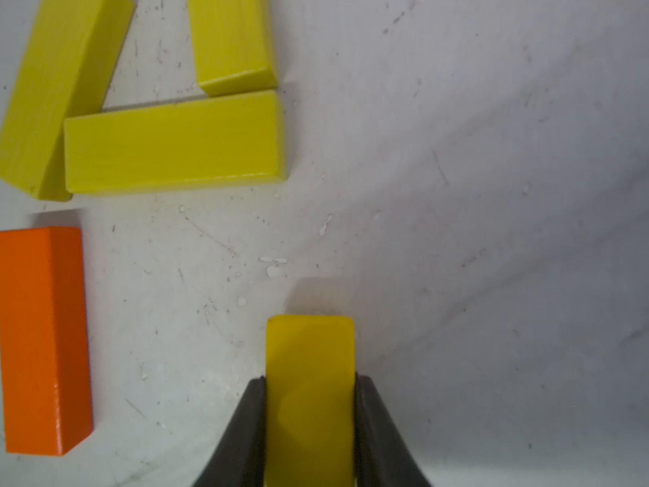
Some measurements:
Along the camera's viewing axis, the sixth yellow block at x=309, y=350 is 8.6 cm out.
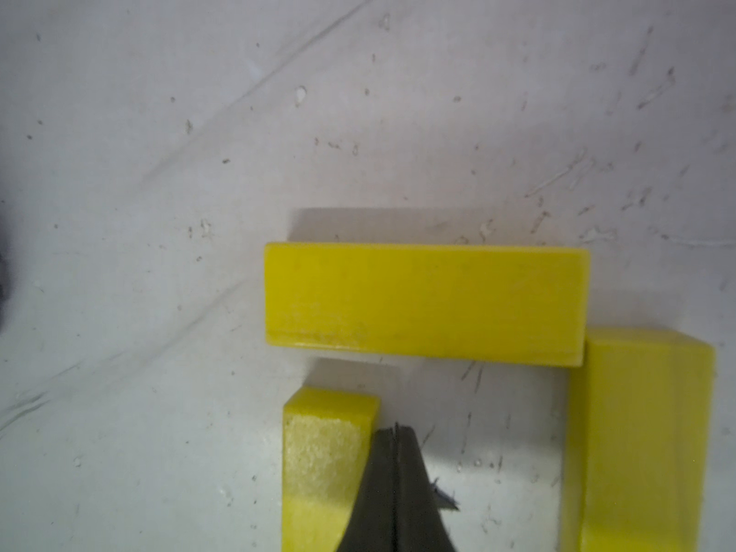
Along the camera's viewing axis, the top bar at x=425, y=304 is 8.4 cm out.
